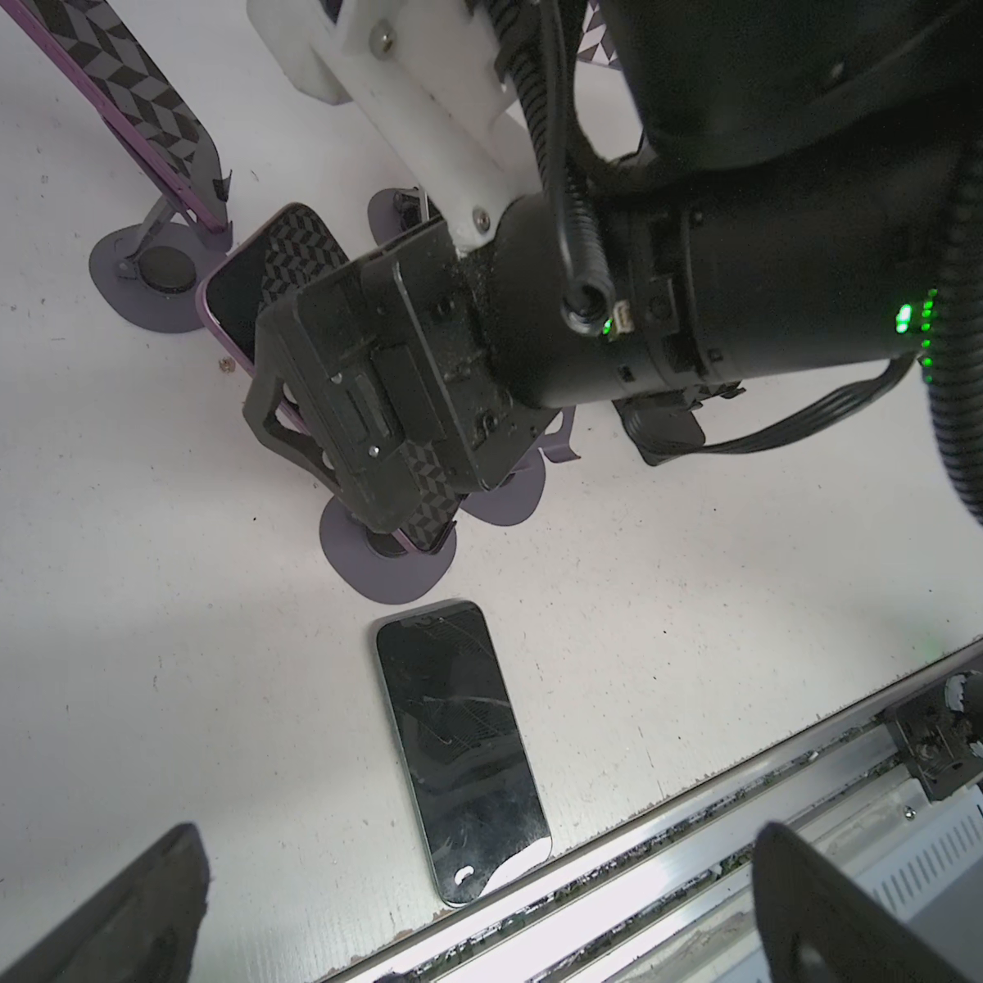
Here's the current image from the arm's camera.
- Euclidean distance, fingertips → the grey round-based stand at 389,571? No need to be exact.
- From the end effector fingertips to the grey round-based stand at 389,571 it is 252mm.
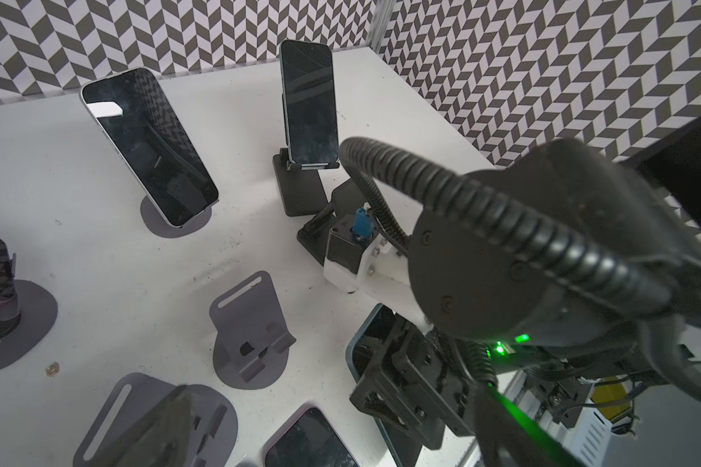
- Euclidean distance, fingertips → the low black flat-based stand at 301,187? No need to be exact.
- From the end effector fingertips to the low black flat-based stand at 301,187 it is 384mm.
